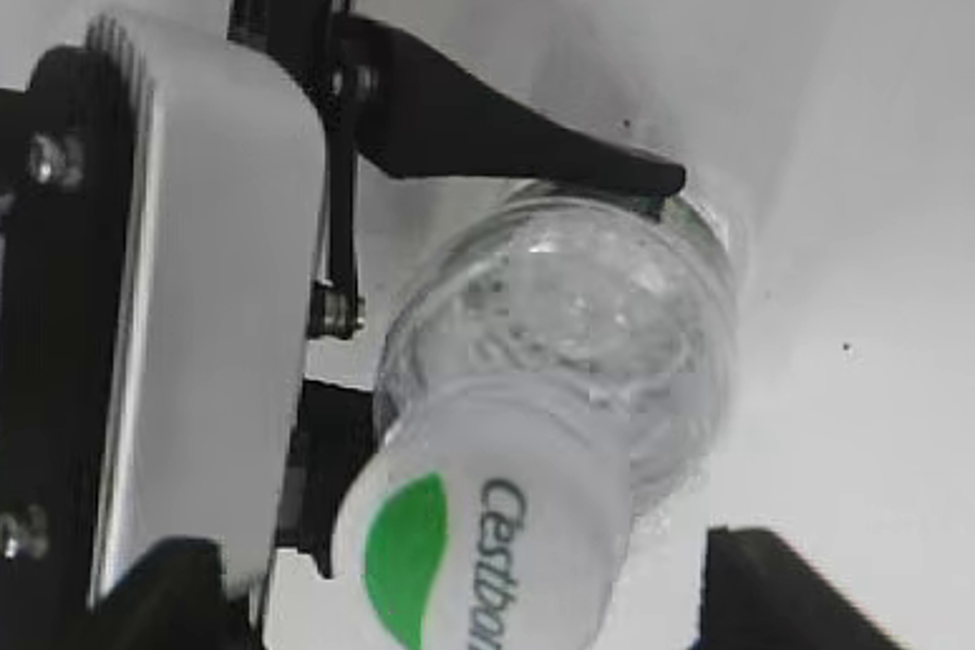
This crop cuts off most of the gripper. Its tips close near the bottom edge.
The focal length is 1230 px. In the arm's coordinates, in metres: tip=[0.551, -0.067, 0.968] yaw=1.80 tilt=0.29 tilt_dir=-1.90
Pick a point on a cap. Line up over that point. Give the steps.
Cap: pixel (474, 565)
Where the gripper would land: (491, 568)
Offset right in the picture: about -0.002 m
Offset up in the picture: about 0.000 m
Picture right, in the arm's axes = (cos(yaw), sin(yaw)) = (cos(1.80), sin(1.80)) = (-0.227, 0.974)
Picture up, in the arm's axes = (-sin(yaw), cos(yaw)) = (-0.974, -0.227)
Move = offset right * picture right + offset up * picture up = -0.002 * (-0.227, 0.974) + 0.000 * (-0.974, -0.227) = (0.000, -0.002) m
New position = tip + move = (0.551, -0.067) + (0.000, -0.002) = (0.551, -0.069) m
Length of the move = sqrt(0.000^2 + (-0.002)^2) = 0.002 m
Already lined up (within 0.02 m)? 0.002 < 0.02, so yes
